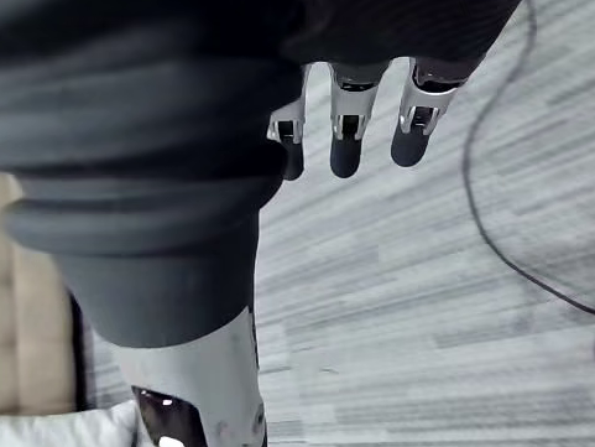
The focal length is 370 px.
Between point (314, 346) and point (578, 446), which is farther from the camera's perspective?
point (314, 346)

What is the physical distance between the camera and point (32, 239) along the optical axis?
0.06 metres

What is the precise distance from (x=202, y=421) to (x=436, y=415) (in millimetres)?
616

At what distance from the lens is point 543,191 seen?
21.44 inches

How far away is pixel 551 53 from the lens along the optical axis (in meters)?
0.57

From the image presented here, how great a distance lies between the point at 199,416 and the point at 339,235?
2.163 feet

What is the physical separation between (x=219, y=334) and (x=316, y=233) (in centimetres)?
68.8

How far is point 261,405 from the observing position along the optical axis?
81 millimetres

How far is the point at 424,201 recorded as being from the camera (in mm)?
635

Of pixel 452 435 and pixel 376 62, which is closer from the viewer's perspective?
pixel 376 62

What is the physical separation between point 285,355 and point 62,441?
0.74 metres

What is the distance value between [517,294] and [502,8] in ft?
1.85

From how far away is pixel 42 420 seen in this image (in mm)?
1009

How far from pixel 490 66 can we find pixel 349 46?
2.191ft

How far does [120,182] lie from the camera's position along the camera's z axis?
0.05m

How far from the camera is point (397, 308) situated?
631 millimetres

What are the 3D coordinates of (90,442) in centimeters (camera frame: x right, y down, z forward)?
(-58.5, 62.0, 100.2)

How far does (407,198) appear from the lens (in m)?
0.65

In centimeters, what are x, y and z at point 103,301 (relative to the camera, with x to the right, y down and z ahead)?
(-3.4, 1.4, 6.3)

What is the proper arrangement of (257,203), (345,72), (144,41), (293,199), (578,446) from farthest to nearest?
(293,199) > (578,446) > (345,72) > (257,203) > (144,41)

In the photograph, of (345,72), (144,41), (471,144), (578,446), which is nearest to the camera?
(144,41)

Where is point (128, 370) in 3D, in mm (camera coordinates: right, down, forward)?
(-31, 27, 67)

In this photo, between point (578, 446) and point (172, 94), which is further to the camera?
point (578, 446)
